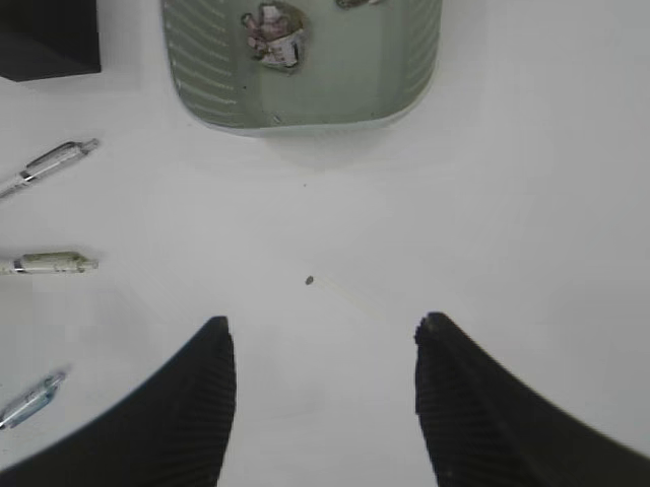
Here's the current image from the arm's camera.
The pale green basket located at 306,82 — depth in centimeters?
=> 36cm
How far is the point at 228,215 from me, looking through this camera in centimeters?
=> 37cm
Find which of the point at 322,80 and the point at 179,414 lies farther from the camera.
=> the point at 322,80
Tell me the distance between the pale green basket located at 306,82 and the point at 468,57. (Unit: centimeters)
=> 12cm
I need the actual distance from the point at 504,314 to the point at 322,80, not the on-screen one. (Unit: centimeters)
=> 21cm
what depth is the point at 225,89 at
(Unit: centimeters)
=> 35cm
How far do you reckon the point at 225,89 is from the point at 1,137 in centimeters?
=> 19cm
